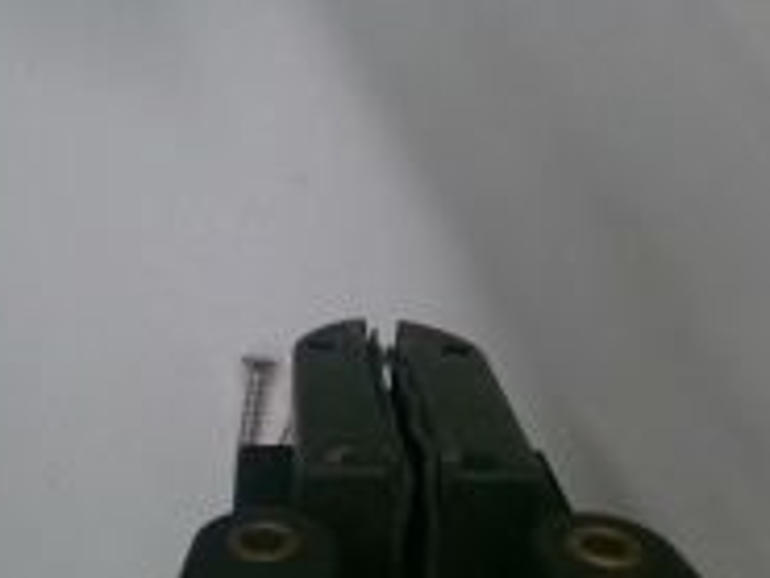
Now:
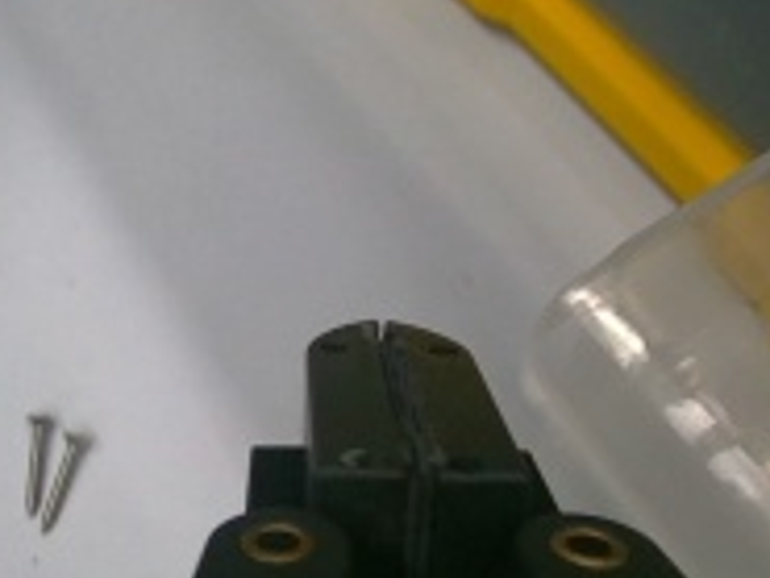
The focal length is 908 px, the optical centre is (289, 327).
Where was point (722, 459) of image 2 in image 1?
out of view
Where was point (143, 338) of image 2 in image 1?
[399, 268]
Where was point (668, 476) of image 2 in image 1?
out of view
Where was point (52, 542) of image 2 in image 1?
hidden
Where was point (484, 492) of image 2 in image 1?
on the gripper
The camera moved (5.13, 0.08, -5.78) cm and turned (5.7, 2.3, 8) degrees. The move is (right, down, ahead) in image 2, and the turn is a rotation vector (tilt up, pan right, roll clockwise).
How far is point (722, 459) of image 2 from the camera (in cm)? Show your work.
In image 1: out of view, so can't triangulate
Depth by eye: about 21.1 cm
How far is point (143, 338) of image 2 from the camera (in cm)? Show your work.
In image 1: (399, 268)
Lens distortion: small
With the camera's turn undone = (399, 268) rotated by (-5.7, -2.3, -8) degrees = (359, 346)
Shift in x = 359 - 143 = 216 px
Pixels from centre = 359 - 289 = 70 px
Depth = (focal length * move right - pixels from centre * move ahead) / shift = (908 * 5.13 - 70 * (-5.78)) / 216 = (4658.04 - (-404.6)) / 216 = 5062.64 / 216 = 23.4 cm
